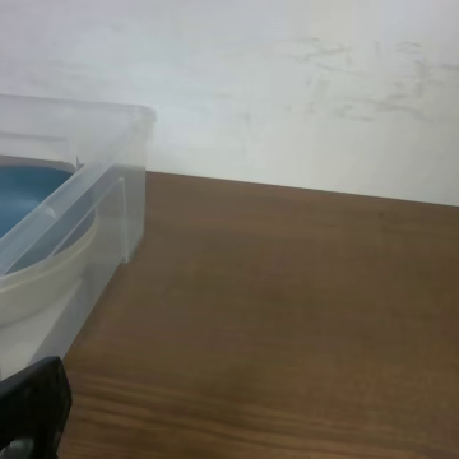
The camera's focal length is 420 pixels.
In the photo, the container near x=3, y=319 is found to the left of the gripper.
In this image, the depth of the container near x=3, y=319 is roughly 0.25m.
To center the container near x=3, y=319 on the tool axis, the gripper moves 0.16m left and 0.08m down.
